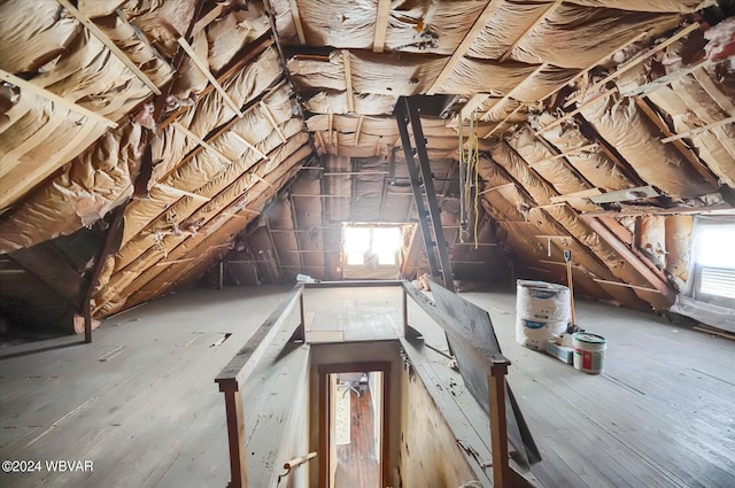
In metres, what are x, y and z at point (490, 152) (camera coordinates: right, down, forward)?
(1.78, -1.32, 4.59)

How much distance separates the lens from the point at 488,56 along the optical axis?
7.58 ft

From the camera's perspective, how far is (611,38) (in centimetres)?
205

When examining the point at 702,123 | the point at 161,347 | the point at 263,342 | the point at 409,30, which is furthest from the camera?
the point at 161,347

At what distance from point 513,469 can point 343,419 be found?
7.66m

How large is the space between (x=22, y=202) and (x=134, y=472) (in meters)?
1.81

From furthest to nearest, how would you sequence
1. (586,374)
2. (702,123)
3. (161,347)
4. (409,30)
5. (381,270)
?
(381,270) > (161,347) > (586,374) > (702,123) > (409,30)

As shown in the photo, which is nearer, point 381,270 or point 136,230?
point 136,230

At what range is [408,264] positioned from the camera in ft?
23.1

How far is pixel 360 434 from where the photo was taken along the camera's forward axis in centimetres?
792

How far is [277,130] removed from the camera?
3211mm

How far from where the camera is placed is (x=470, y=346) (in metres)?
1.51

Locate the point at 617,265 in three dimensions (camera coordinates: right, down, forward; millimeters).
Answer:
(3502, 306, 4461)

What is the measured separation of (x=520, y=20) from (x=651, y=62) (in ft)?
3.51

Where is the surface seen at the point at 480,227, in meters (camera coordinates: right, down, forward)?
(2.39, -0.34, 6.73)

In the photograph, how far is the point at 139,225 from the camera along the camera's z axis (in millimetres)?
3012

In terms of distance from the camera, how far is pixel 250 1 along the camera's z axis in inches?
67.2

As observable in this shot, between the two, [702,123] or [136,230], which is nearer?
[702,123]

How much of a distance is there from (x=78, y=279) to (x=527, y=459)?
14.6 feet

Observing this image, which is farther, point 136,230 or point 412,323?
point 412,323

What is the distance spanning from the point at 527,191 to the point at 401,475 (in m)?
4.01

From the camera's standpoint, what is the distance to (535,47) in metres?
2.16

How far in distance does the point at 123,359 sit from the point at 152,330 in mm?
1001
